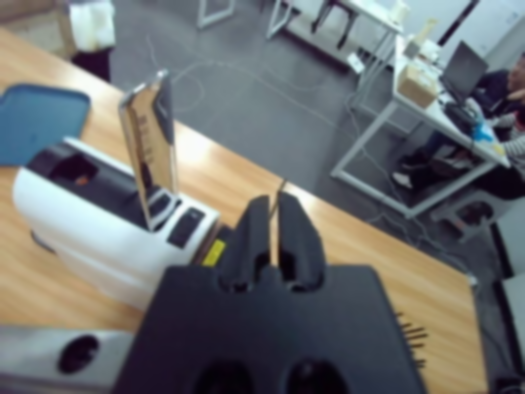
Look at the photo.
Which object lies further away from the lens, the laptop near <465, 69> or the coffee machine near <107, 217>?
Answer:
The laptop is the farther one.
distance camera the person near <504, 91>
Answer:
That's 1.82 metres.
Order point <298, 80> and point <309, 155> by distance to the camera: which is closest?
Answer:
Point <309, 155>, I think.
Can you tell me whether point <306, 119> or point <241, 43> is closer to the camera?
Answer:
Point <306, 119> is nearer the lens.
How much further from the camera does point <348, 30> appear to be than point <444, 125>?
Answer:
Point <348, 30> sits 1.76 metres further back.
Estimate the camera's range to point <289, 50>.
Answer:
About 2.93 metres.
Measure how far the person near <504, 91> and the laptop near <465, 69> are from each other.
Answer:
The distance is about 0.52 metres.
